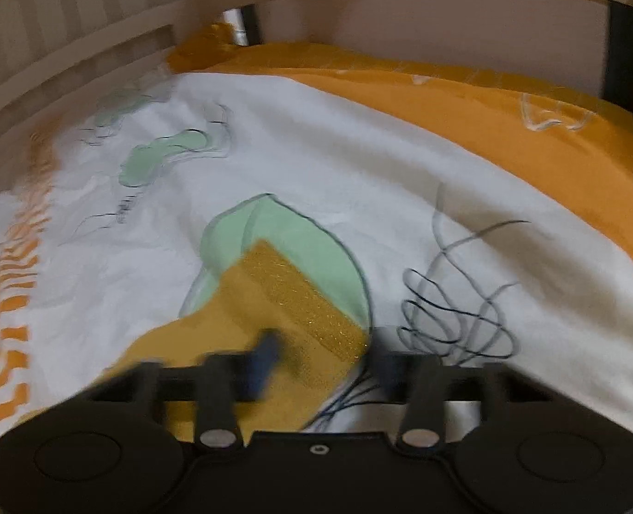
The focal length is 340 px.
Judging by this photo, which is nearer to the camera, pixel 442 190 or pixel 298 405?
pixel 298 405

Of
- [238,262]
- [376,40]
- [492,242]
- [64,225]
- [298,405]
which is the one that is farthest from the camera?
[376,40]

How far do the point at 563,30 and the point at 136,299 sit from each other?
1.390 feet

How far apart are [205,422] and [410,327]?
8.9 centimetres

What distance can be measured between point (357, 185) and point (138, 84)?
0.748m

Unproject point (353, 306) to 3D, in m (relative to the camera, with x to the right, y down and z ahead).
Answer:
(0.015, 0.020, 0.139)

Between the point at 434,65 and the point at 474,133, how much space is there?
0.743ft

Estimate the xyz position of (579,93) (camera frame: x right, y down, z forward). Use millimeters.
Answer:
(252, -158, 229)

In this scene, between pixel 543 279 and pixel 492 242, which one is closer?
pixel 543 279

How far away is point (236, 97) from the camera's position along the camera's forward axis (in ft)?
1.012

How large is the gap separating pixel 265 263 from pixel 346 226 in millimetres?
43

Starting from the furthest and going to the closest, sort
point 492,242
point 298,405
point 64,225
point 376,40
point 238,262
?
point 376,40 → point 64,225 → point 238,262 → point 492,242 → point 298,405

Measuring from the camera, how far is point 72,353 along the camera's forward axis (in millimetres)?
154

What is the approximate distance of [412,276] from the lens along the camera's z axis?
142 millimetres

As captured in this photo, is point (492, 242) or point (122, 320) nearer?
point (492, 242)

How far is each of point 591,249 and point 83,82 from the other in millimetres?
1100

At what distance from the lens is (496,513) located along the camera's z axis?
35 millimetres

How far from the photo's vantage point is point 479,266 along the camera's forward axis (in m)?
0.138

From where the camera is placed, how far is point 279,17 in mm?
531

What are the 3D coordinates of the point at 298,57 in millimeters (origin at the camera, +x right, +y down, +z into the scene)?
(-30, -316, 480)

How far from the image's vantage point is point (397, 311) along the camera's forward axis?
0.438ft

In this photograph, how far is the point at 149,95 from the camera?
1.623 feet

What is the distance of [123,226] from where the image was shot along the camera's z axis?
238 mm
